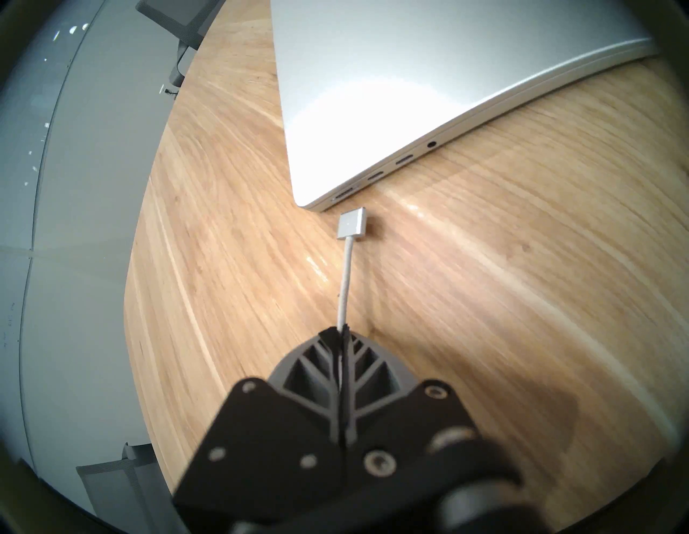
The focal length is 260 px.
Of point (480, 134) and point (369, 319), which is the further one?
point (369, 319)

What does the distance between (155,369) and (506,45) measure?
1.539ft

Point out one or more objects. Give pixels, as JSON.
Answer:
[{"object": "white charging cable", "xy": [344, 283]}]

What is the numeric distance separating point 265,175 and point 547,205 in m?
0.174

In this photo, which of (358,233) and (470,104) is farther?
(358,233)

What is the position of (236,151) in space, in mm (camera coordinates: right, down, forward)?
(-94, -101, 222)

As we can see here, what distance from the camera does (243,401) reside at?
0.064 m

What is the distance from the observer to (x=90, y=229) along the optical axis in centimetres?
180.3

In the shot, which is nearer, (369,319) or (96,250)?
(369,319)

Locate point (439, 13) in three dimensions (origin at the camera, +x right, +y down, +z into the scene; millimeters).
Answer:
(43, -112, 95)

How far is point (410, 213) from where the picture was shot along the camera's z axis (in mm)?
116

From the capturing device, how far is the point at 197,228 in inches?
10.20

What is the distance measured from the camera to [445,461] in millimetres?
47

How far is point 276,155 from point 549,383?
198 millimetres

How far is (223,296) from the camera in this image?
0.697 ft

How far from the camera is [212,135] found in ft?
0.863

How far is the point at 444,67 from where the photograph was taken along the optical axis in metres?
0.093

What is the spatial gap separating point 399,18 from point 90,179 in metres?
2.507
